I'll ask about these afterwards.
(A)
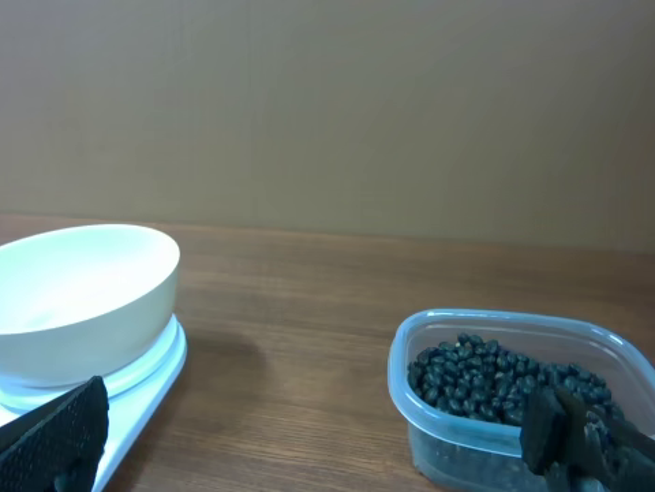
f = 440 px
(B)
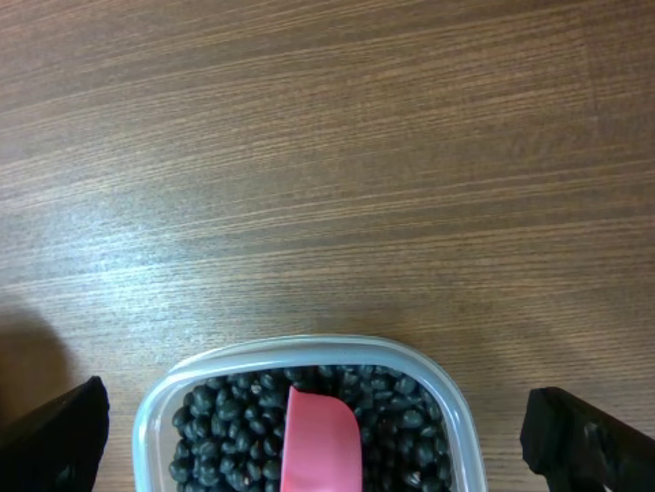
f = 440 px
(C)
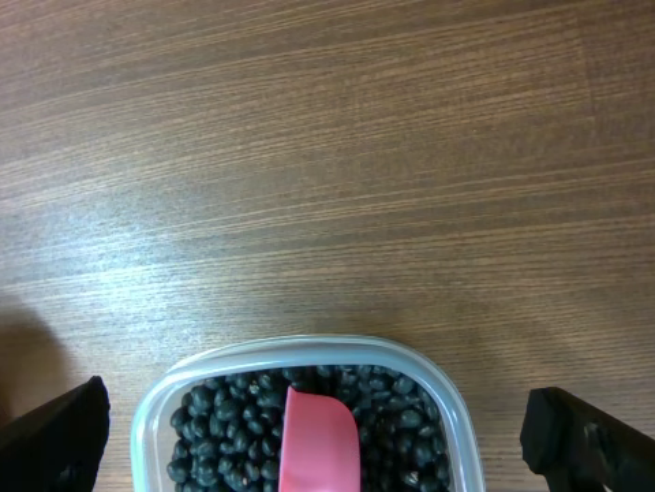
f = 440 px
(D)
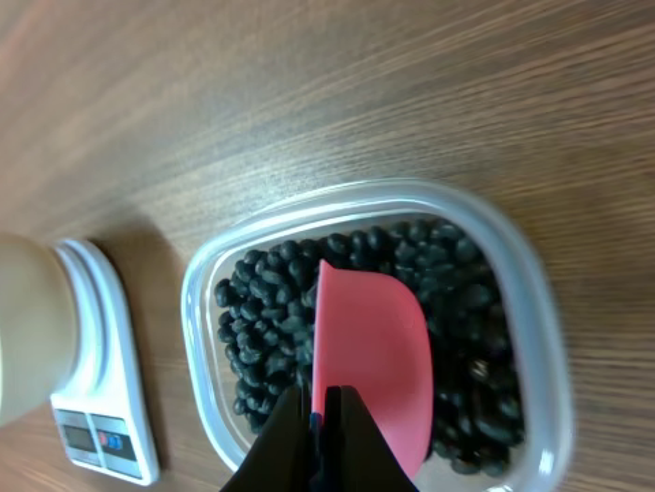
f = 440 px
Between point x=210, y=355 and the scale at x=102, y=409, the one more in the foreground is point x=210, y=355.
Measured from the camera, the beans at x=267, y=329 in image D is 19.4 centimetres away.
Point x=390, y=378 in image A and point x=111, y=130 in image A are 57.1 centimetres apart.
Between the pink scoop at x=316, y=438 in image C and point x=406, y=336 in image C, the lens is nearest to the pink scoop at x=316, y=438 in image C.
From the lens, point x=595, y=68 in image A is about 50.6 centimetres away.
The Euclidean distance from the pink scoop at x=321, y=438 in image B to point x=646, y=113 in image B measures 23.0 centimetres.
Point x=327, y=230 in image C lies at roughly 26.8 centimetres from the camera.
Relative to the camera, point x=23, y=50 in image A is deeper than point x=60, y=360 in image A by 33.5 centimetres.
